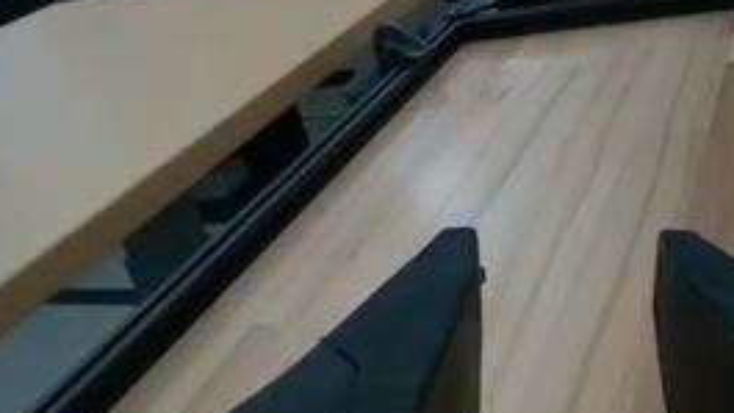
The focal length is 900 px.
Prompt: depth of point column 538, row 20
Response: 77.9 centimeters

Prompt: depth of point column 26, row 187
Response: 68.0 centimeters

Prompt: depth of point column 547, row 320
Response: 40.7 centimeters

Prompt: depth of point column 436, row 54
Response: 77.6 centimeters

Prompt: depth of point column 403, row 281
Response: 8.9 centimeters

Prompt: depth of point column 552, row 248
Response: 46.0 centimeters

